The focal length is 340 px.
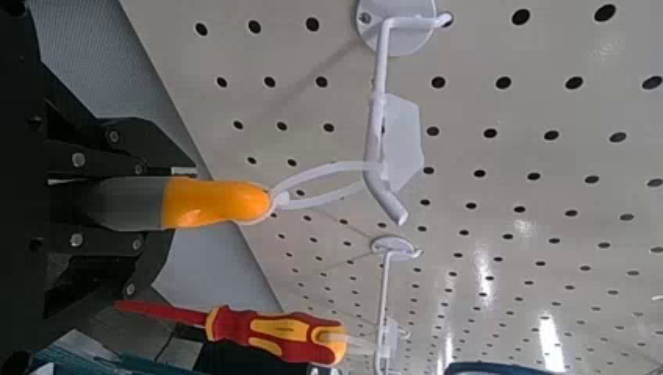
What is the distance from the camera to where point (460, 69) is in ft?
0.507

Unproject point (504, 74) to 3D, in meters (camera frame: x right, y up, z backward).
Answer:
(0.077, 0.053, -0.152)

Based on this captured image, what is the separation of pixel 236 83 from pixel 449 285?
23.5cm

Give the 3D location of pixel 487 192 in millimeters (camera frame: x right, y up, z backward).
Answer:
(94, -1, -207)

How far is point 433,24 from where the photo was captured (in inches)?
5.42

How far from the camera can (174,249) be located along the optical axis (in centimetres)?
42.7

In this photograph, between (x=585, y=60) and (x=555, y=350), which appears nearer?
(x=585, y=60)

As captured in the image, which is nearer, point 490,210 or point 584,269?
point 490,210

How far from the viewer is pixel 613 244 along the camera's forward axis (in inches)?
8.53

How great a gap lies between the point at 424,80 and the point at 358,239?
0.146 meters

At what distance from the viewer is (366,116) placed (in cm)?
18.4

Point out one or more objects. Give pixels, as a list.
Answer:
- handle (204, 202)
- white hook (383, 133)

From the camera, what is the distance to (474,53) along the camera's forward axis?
0.485 feet

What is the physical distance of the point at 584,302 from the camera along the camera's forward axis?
0.893 feet

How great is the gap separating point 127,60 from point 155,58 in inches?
2.15

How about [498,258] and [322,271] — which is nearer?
[498,258]

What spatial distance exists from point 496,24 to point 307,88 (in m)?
0.092

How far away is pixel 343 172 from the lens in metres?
0.220
